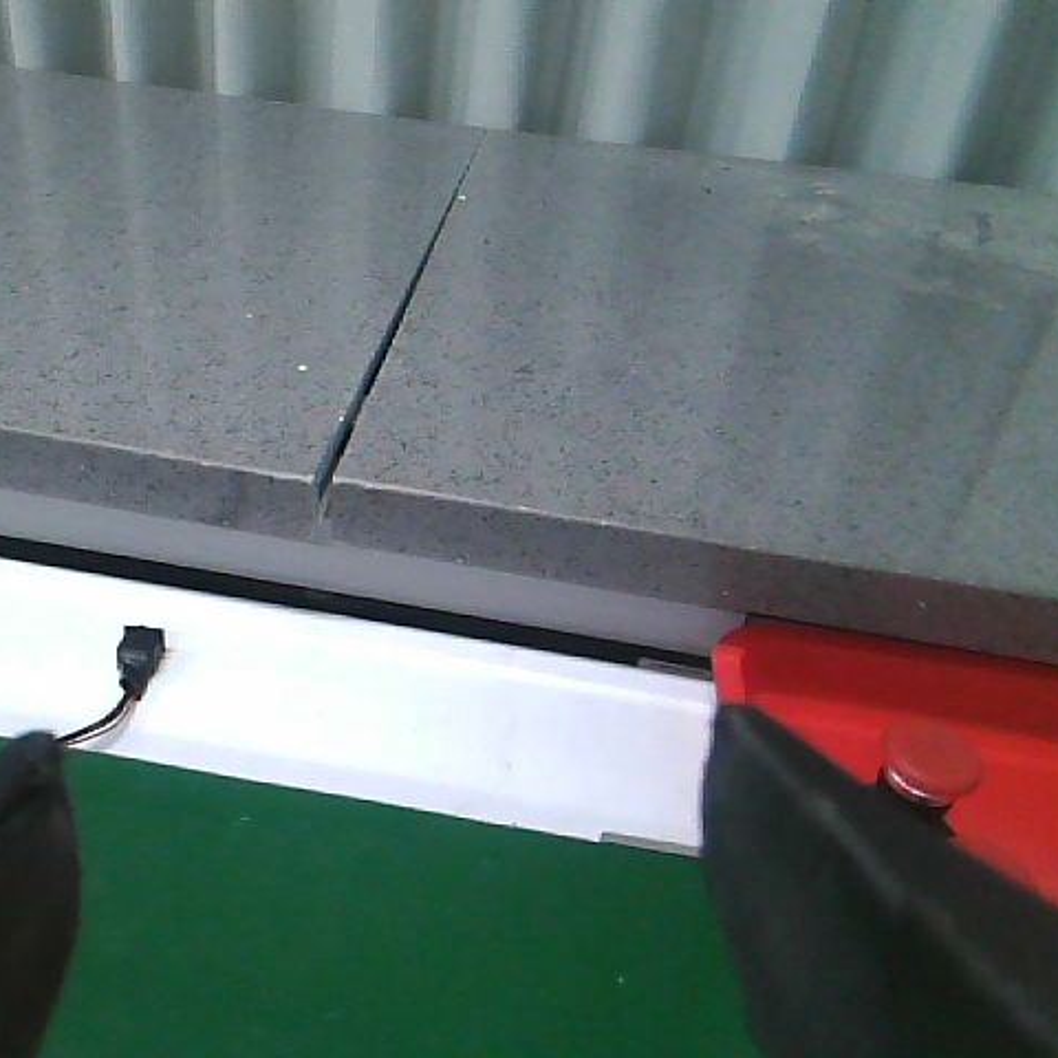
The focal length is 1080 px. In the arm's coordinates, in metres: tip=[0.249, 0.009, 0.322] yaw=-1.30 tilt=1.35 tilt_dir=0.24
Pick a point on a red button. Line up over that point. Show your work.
Red button: at (933, 763)
Where the gripper would land: below the image
Error right in the image: about 0.236 m
Error up in the image: about 0.225 m
Image right, in the arm's axes = (cos(yaw), sin(yaw)) = (cos(-1.30), sin(-1.30)) = (0.267, -0.964)
Image up, in the arm's axes = (-sin(yaw), cos(yaw)) = (0.964, 0.267)
Move = error right * image right + error up * image up = 0.236 * (0.267, -0.964) + 0.225 * (0.964, 0.267) = (0.280, -0.167) m
New position = tip + move = (0.249, 0.009) + (0.280, -0.167) = (0.529, -0.158) m
Length of the move = sqrt(0.280^2 + (-0.167)^2) = 0.326 m
Lined up already (within 0.02 m)? 0.326 >= 0.02, so no
